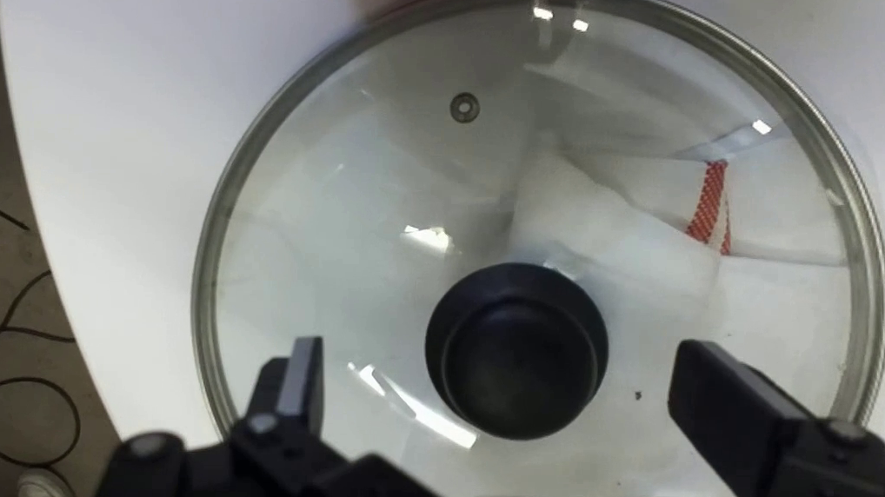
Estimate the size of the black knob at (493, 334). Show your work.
Real size ≈ 5.8 cm
Opposite edges: (439, 301), (593, 396)
Size in the image = sqrt((593 - 439)^2 + (396 - 301)^2) = 181 px
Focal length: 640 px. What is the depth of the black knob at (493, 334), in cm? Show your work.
Distance = focal length * real size / size in the image = 640 * 5.8 / 181 = 20.5 cm
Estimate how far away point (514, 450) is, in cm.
24.2
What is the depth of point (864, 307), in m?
0.235
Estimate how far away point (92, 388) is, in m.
1.086
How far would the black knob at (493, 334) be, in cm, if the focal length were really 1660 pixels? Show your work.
Distance = focal length * real size / size in the image = 1660 * 5.8 / 181 = 53.2 cm
